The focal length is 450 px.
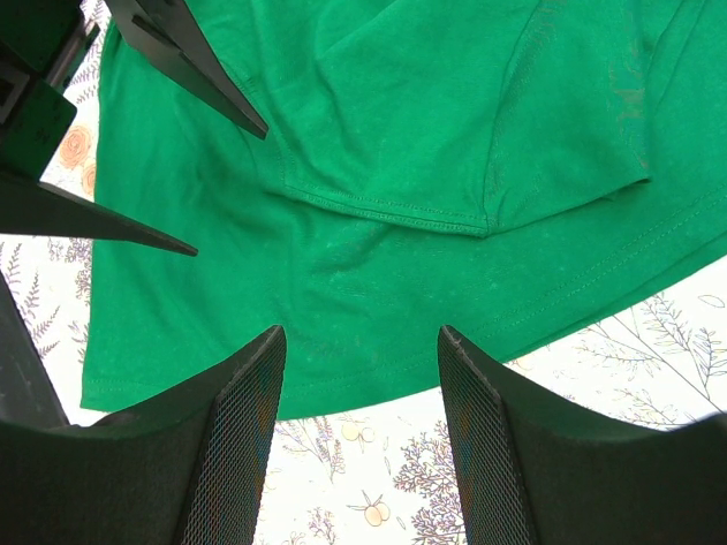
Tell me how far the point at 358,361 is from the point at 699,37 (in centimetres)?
25.3

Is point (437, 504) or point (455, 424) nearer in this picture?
point (455, 424)

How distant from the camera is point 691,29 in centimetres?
23.8

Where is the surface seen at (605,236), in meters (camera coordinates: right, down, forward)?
(0.127, -0.019, 0.235)

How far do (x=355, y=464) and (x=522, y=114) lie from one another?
0.718 ft

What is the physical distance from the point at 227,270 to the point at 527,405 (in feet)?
0.818

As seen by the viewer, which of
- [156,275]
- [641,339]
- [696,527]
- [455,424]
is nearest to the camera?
[696,527]

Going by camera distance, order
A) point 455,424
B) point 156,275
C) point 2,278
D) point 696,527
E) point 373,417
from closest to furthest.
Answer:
point 696,527 → point 455,424 → point 373,417 → point 156,275 → point 2,278

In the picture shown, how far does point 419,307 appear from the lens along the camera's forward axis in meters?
0.259

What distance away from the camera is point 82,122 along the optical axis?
369 mm

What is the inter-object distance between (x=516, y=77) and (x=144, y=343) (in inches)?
11.44

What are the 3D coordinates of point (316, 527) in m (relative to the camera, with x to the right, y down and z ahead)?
(-0.027, 0.147, 0.258)

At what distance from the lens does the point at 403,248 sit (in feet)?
0.875

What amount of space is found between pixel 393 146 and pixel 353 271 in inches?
2.99

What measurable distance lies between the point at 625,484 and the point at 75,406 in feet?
1.220

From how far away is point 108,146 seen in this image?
0.350 meters

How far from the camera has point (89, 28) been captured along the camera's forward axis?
21.1cm

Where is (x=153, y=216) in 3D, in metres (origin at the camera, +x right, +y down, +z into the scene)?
(-0.152, -0.041, 0.327)

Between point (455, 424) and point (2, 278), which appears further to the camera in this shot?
point (2, 278)

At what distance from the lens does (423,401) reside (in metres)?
0.252

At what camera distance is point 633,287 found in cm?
22.7

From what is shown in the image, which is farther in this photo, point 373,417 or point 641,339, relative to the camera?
point 373,417

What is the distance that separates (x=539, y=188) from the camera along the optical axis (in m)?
0.244
